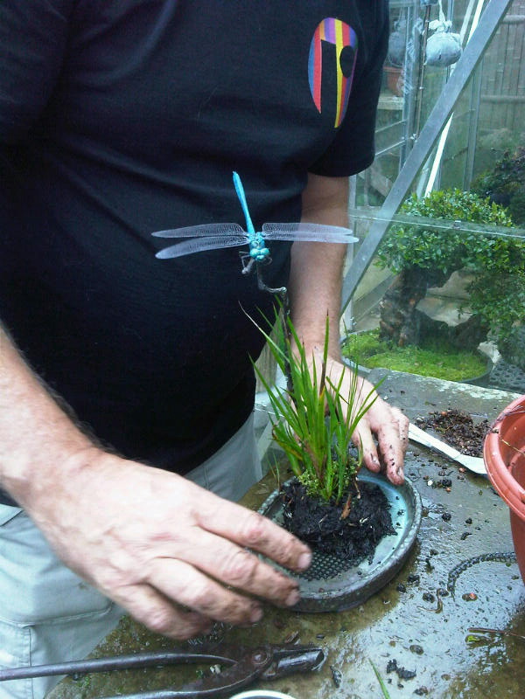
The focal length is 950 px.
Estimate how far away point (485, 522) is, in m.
0.858
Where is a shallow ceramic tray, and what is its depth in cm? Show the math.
Location: (364, 575)
Endpoints: (294, 608), (420, 501)
Size in pixels = √((420 - 294)² + (608 - 501)²) = 165 px
Actual size ≈ 13.6 cm
Depth = focal length · actual size / size in pixels = 950 · 13.6 / 165 = 78.3 cm
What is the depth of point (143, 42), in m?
0.743
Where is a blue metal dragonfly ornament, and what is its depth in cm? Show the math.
Location: (249, 238)
Endpoints: (153, 235), (356, 238)
Size in pixels = √((356 - 153)² + (238 - 235)²) = 203 px
Actual size ≈ 17.4 cm
Depth = focal length · actual size / size in pixels = 950 · 17.4 / 203 = 81.4 cm
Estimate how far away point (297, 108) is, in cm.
82.5
